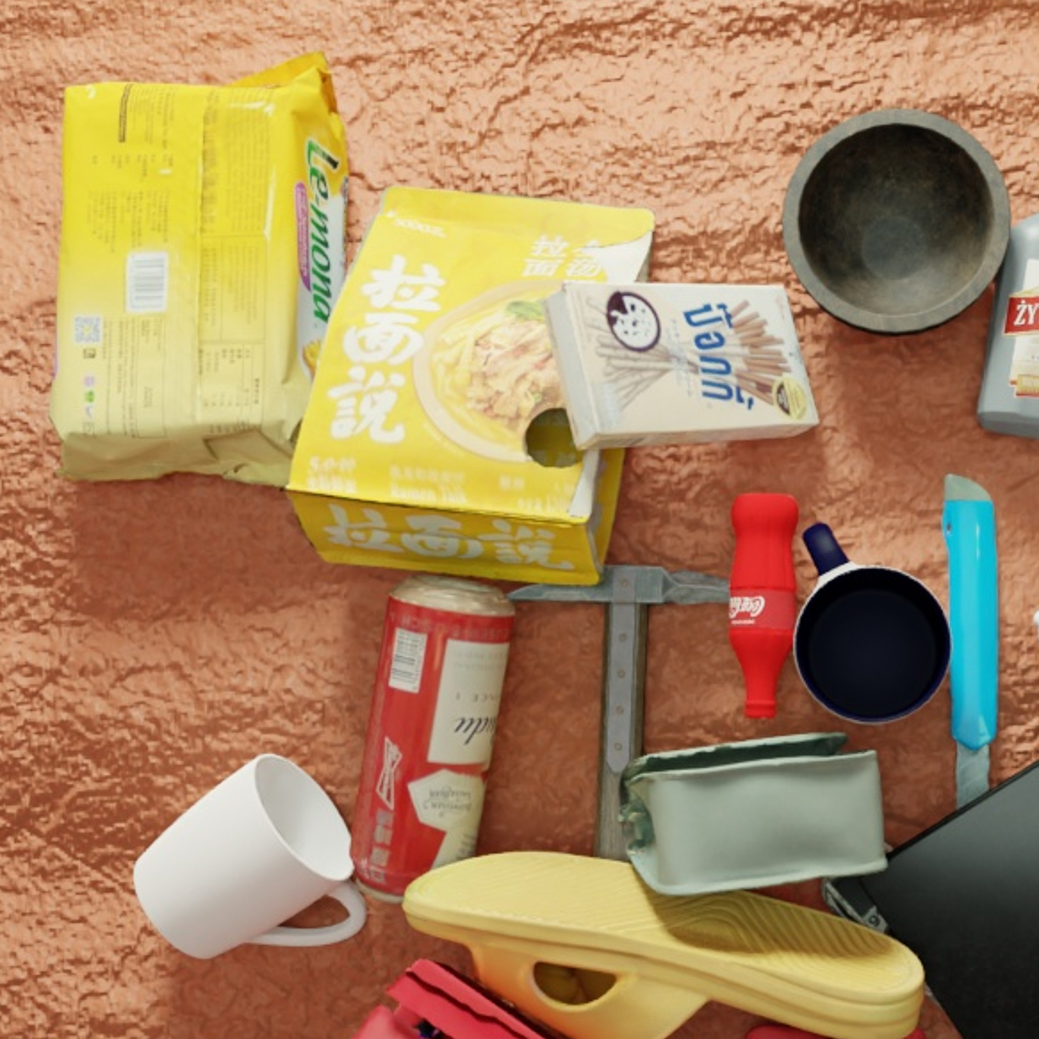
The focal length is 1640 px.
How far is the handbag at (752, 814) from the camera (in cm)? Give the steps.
Edges: (623, 831), (882, 795)
Real size ≈ 13.4 cm
Size in the image = √((882 − 623)² + (831 − 795)²) = 261 px
Depth = focal length × real size / size in the image = 1640 × 13.4 / 261 = 84.2 cm
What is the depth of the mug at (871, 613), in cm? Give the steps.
Edges: (826, 524), (827, 710)
Real size ≈ 9.8 cm
Size in the image = √((827 − 826)² + (710 − 524)²) = 186 px
Depth = focal length × real size / size in the image = 1640 × 9.8 / 186 = 86.4 cm
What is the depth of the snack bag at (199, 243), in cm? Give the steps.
Edges: (265, 69), (265, 485)
Real size ≈ 23.2 cm
Size in the image = 485 − 69 = 416 px
Depth = focal length × real size / size in the image = 1640 × 23.2 / 416 = 91.5 cm
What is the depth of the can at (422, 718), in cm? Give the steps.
Edges: (449, 577), (395, 903)
Real size ≈ 17.6 cm
Size in the image = √((449 − 395)² + (903 − 577)²) = 330 px
Depth = focal length × real size / size in the image = 1640 × 17.6 / 330 = 87.5 cm
